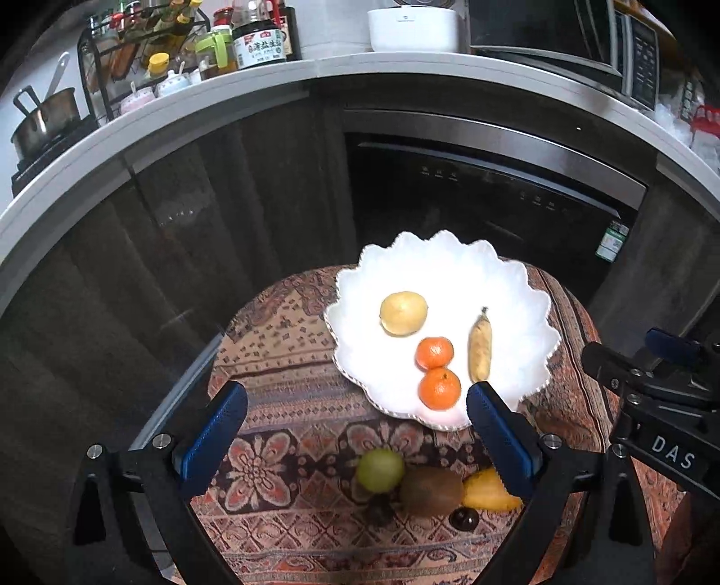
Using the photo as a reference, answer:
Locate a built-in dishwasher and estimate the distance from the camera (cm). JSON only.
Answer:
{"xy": [486, 194], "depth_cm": 43.8}

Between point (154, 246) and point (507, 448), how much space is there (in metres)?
0.404

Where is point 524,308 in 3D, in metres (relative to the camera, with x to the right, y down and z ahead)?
(0.225, 0.004, 0.323)

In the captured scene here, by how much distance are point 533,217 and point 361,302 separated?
35.9cm

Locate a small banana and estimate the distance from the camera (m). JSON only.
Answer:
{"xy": [480, 345], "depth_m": 0.306}

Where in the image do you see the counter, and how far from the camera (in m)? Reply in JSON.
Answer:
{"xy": [315, 74], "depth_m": 0.373}

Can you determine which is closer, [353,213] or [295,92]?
[295,92]

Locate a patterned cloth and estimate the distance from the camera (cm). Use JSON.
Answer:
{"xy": [288, 360], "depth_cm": 35.2}

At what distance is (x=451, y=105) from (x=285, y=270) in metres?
0.453

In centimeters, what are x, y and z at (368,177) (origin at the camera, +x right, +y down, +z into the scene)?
(2.5, -27.3, 54.2)

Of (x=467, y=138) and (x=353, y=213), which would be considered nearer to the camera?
(x=467, y=138)

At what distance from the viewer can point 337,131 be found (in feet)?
1.596

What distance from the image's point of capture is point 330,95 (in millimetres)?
424

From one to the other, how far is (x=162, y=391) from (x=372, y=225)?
563mm

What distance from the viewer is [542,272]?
415 millimetres

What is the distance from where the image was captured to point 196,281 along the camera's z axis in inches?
14.69

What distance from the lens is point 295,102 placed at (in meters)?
0.394

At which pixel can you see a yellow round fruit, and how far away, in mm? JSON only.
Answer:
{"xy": [403, 313], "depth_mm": 326}

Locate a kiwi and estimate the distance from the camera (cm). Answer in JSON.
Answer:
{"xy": [431, 491], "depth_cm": 19.8}

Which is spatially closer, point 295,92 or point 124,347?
point 124,347

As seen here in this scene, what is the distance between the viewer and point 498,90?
0.937 feet

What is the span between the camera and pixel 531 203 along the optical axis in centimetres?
39.7

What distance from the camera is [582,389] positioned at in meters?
0.272
